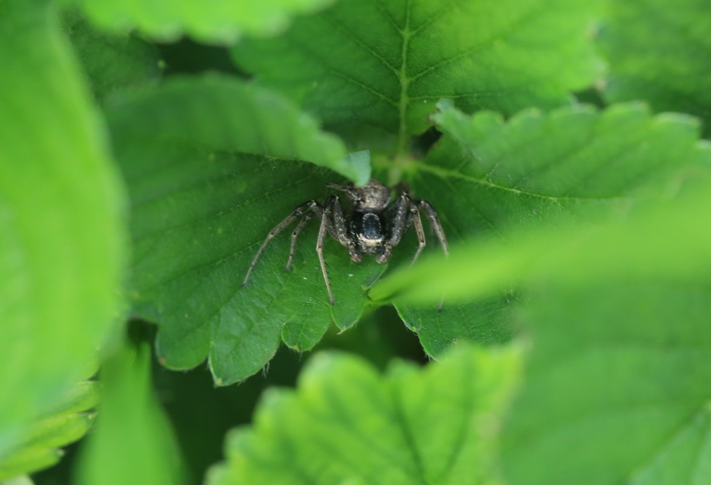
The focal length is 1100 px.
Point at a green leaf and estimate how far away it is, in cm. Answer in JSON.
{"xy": [228, 224], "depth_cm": 10.9}
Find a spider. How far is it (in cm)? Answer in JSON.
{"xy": [360, 225], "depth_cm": 12.8}
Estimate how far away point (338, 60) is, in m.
0.107
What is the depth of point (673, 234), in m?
0.079
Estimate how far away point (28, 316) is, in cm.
8.8
